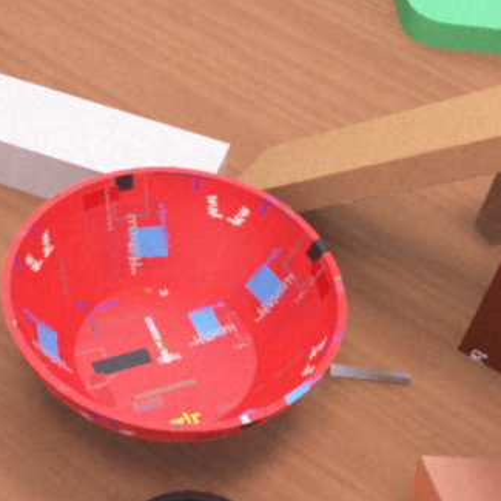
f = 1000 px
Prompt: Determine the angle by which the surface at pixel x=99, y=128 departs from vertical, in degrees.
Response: roughly 90°

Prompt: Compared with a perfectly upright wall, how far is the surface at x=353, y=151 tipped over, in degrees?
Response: roughly 46°

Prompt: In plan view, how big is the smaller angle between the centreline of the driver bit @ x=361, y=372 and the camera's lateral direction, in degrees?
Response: roughly 1°

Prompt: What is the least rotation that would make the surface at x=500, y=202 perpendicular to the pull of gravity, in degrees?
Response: roughly 90°

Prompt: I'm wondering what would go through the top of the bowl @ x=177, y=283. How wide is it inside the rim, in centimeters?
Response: roughly 15.0 centimetres

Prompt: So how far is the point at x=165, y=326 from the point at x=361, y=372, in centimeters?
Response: roughly 10.2 centimetres

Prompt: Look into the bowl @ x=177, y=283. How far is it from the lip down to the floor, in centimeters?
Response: roughly 5.2 centimetres

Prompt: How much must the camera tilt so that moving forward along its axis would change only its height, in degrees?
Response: roughly 44°

